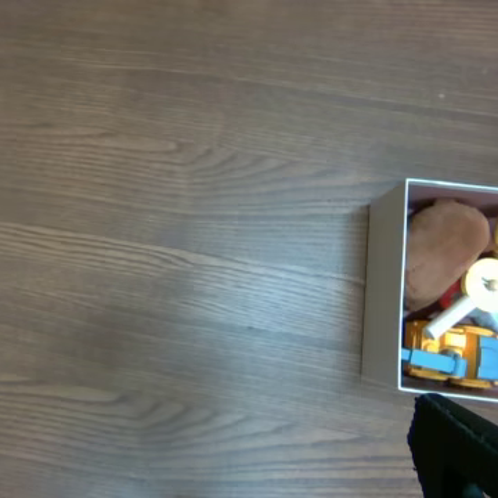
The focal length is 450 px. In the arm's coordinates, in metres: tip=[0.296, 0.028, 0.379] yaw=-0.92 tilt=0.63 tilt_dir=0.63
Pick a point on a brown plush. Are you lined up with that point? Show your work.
Brown plush: pixel (447, 241)
Spot straight below the gripper: (188, 346)
Offset right in the picture ≈ 0.242 m
Offset up in the picture ≈ 0.101 m
Picture right, in the arm's axes = (cos(yaw), sin(yaw)) = (cos(-0.92), sin(-0.92)) = (0.606, -0.796)
Picture up, in the arm's axes = (-sin(yaw), cos(yaw)) = (0.796, 0.606)
Move = offset right * picture right + offset up * picture up = 0.242 * (0.606, -0.796) + 0.101 * (0.796, 0.606) = (0.227, -0.131) m
New position = tip + move = (0.296, 0.028) + (0.227, -0.131) = (0.523, -0.103) m
Distance to move = sqrt(0.227^2 + (-0.131)^2) = 0.262 m
Lined up (within 0.02 m)? 0.262 >= 0.02, so no
